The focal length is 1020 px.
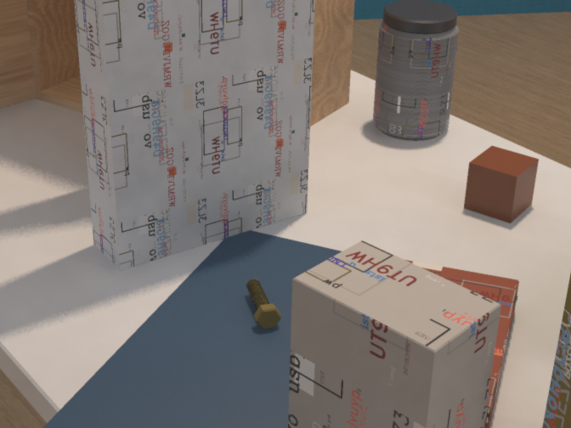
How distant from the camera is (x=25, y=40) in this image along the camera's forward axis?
120.1 centimetres

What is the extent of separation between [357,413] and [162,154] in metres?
0.365

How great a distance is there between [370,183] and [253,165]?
0.171 m

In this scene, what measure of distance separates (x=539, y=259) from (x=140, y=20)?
418 millimetres

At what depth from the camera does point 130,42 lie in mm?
814

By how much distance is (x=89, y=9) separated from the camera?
81.0cm

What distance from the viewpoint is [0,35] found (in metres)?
1.176

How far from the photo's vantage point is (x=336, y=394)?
594 mm

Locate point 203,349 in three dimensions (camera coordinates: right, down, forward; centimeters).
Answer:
(-6.4, 10.6, 80.2)

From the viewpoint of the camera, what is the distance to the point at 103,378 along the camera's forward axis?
0.767m

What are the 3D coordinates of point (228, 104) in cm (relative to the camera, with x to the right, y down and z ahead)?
(-5.0, -9.6, 89.5)

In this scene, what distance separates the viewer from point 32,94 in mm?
1236

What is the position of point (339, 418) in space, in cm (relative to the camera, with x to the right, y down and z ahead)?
(3.2, 12.0, 59.9)

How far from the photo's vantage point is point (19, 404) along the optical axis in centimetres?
199.1

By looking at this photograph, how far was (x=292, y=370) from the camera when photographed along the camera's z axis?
2.017ft

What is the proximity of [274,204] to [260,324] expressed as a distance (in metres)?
0.181
